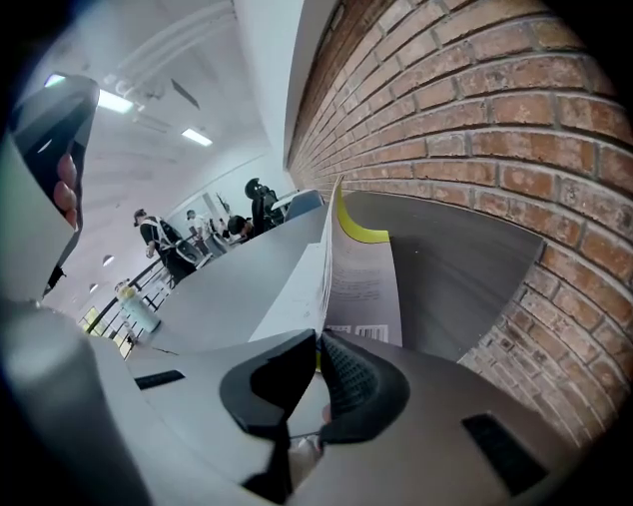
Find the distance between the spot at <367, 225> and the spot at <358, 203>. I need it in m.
0.243
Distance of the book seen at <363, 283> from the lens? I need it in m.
0.187
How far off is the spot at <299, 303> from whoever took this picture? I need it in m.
0.217
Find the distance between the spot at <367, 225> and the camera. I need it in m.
0.370
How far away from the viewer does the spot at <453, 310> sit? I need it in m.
0.120
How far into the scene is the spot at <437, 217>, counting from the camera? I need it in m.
0.277
